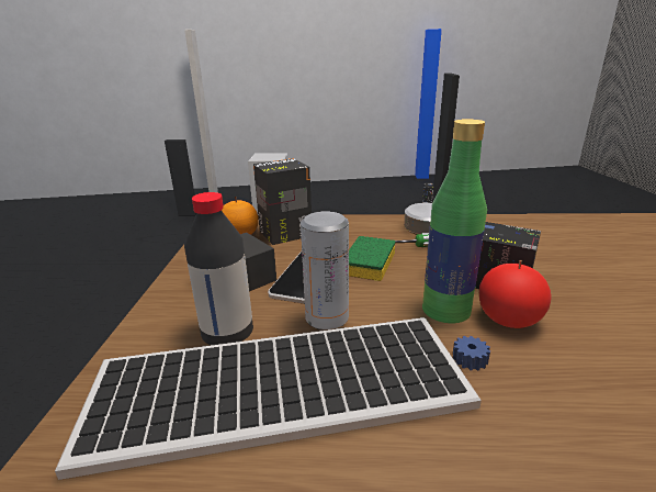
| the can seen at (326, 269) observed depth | 45.3 centimetres |
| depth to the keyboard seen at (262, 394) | 38.2 centimetres |
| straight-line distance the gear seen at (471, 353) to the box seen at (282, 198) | 38.8 centimetres |
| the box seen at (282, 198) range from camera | 68.5 centimetres |
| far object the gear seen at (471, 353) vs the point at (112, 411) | the gear seen at (471, 353) |
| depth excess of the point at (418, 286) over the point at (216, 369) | 16.7 centimetres |
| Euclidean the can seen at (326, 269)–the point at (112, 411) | 24.1 centimetres |
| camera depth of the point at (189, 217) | 277.3 centimetres |
